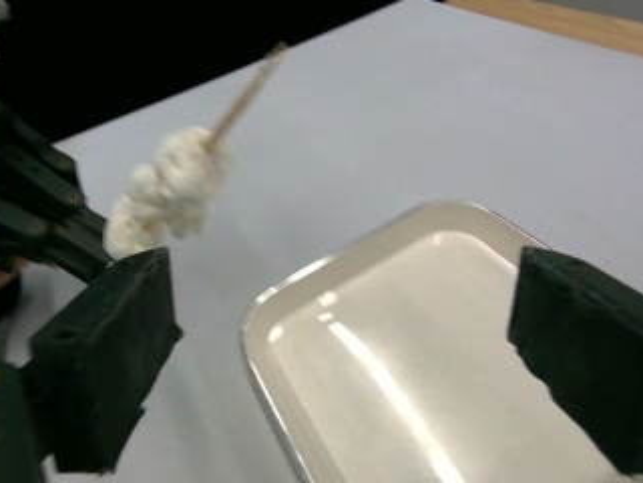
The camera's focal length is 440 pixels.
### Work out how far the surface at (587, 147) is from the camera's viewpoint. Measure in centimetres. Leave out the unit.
28.8

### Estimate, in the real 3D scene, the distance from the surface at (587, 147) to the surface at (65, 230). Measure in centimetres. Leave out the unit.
30.6

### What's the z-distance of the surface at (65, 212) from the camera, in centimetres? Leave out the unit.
19.1

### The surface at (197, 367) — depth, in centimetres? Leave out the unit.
22.5

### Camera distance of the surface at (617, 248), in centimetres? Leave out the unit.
22.9

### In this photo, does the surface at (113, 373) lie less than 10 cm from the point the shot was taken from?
Yes.

